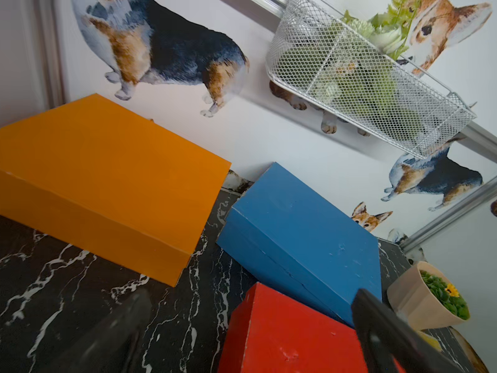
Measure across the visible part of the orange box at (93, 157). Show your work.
True span ≈ 27.1 cm
Edge pixels: (59, 238), (117, 104)
Span in pixels = √((117 − 59)² + (238 − 104)²) = 146 px
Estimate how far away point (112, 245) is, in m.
0.33
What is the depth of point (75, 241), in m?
0.34
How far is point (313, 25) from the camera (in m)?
0.29
